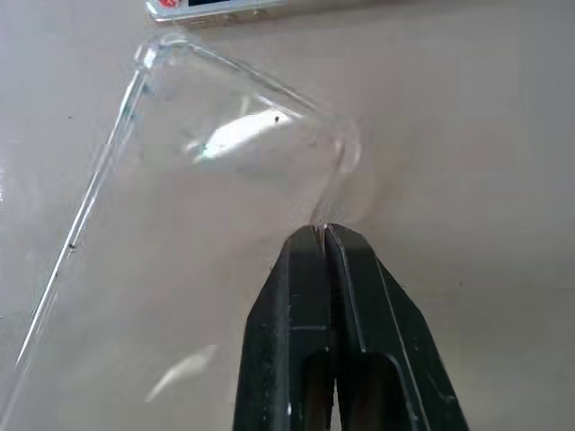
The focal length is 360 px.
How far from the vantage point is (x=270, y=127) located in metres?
0.11

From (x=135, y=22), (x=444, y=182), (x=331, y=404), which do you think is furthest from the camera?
(x=135, y=22)

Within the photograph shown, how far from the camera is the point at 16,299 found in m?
0.12

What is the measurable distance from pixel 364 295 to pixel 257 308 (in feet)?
0.07

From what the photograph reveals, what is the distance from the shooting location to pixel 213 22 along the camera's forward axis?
0.12m

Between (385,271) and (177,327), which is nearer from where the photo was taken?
(385,271)

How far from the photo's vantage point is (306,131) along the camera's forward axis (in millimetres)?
107

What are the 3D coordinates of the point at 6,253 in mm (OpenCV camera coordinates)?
(-99, 13, 123)

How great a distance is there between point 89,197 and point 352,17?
10.3cm

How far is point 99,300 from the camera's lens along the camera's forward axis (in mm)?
112

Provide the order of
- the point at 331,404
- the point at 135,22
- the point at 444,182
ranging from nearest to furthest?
the point at 331,404
the point at 444,182
the point at 135,22

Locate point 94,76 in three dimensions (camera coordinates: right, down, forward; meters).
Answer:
(-0.068, -0.050, 0.124)

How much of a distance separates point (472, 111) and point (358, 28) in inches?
1.67

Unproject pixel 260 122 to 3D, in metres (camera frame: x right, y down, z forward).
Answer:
(-0.008, -0.030, 0.111)

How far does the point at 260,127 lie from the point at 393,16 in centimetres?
5.3

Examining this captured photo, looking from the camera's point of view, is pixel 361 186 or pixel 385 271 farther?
pixel 361 186

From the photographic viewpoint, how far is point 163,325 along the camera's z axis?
4.20 inches

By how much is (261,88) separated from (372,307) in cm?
7.8

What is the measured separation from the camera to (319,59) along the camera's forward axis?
0.356ft

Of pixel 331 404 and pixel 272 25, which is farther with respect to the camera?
pixel 272 25

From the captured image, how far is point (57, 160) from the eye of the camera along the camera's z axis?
122mm

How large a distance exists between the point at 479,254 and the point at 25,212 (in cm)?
14.6

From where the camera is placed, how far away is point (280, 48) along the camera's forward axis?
0.365ft
